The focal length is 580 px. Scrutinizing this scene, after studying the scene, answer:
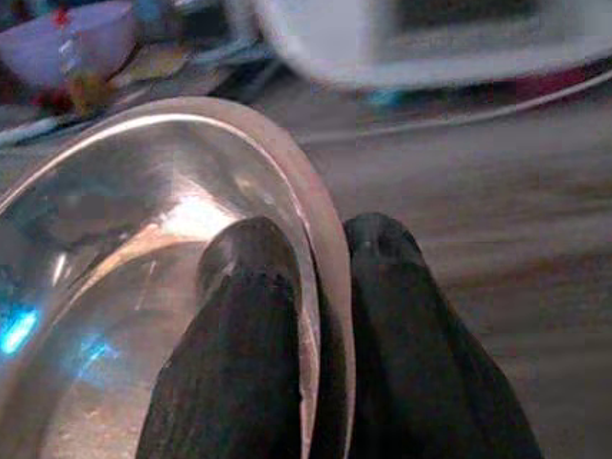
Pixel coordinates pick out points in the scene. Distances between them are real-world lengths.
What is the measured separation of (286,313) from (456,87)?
0.294 metres

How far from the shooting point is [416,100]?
332 mm

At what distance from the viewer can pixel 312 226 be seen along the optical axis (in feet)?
0.295

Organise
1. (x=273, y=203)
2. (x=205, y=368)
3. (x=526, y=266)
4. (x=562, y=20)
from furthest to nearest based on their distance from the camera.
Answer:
(x=562, y=20)
(x=526, y=266)
(x=273, y=203)
(x=205, y=368)

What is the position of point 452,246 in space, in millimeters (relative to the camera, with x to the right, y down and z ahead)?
(53, 6, 217)

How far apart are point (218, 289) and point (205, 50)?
468 millimetres

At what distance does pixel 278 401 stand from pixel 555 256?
0.541 ft

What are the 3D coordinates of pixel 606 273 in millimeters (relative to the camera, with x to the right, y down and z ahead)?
(95, 14, 191)

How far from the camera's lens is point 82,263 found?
0.544 ft

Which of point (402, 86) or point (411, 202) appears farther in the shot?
point (402, 86)

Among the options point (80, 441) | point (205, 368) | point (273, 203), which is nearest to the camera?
point (205, 368)

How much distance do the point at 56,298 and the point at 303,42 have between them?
23.3 cm

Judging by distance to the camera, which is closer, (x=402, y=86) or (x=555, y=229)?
(x=555, y=229)

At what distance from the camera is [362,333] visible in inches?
2.89

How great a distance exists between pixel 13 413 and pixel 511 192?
19.8cm

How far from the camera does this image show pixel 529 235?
0.215 metres

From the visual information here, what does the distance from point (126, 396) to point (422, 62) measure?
0.834ft

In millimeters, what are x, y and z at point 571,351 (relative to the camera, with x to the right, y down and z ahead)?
(73, 34, 167)

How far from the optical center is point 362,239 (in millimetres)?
86

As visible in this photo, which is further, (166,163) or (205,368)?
(166,163)

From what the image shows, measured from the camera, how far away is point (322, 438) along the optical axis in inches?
2.75

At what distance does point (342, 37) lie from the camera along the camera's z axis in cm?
33.8

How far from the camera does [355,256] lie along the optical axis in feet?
0.275
